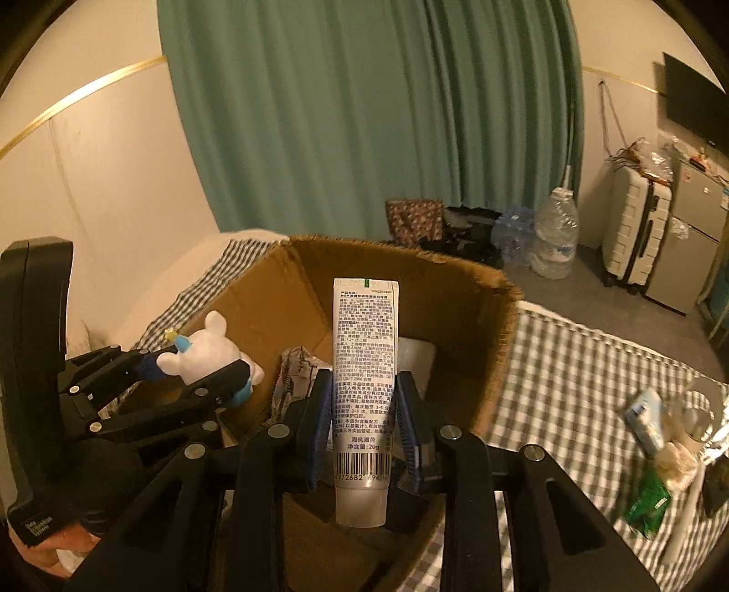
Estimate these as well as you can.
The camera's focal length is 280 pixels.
In this image, the depth of the checked cover at (570,364) is roughly 0.236 meters.
In camera coordinates, point (288,80) has a depth of 0.636 meters.
The distance separating point (453,101) and the checked cover at (570,364) is roughly 1.724 meters.
In this image, the depth of point (413,238) is roughly 1.415 meters.
The estimated distance from point (471,388) to point (163,477) is 0.236 meters.
From the camera, point (218,140) is more distant than point (163,477) by 0.573 meters.
The photo places point (540,156) at a depth of 1.222 meters.
